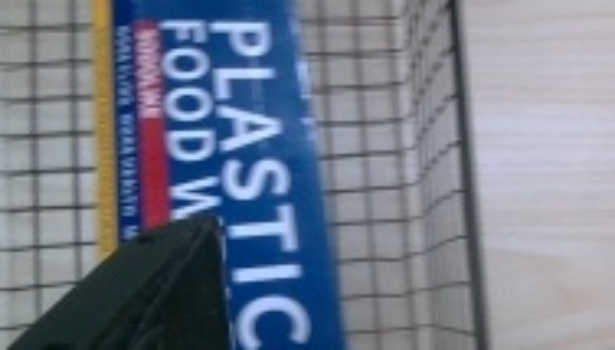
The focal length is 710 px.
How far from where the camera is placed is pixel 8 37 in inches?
10.58

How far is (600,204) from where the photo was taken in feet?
0.87

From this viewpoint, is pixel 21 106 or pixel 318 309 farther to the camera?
pixel 21 106

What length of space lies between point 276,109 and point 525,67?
0.14 meters

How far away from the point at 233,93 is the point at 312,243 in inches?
1.58

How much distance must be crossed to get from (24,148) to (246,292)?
0.444 feet

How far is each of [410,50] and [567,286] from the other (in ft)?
0.36

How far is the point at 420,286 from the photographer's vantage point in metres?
0.26

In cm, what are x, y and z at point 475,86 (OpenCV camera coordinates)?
(6.6, -3.4, 27.1)

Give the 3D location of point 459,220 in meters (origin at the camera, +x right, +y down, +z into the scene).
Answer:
(0.056, 0.017, 0.253)

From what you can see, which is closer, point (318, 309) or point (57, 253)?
point (318, 309)

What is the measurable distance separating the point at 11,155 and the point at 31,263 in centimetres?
3.8

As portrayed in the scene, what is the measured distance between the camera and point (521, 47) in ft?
0.90

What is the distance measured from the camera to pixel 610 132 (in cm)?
27.0

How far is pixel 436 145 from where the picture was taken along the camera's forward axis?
0.26 metres

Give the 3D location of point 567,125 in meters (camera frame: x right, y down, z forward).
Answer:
(0.103, -0.020, 0.269)

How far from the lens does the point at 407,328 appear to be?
25.6 cm

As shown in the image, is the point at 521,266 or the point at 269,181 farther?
the point at 521,266

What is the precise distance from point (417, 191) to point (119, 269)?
191 mm

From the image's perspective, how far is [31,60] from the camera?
0.27m

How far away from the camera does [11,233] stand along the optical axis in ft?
0.85
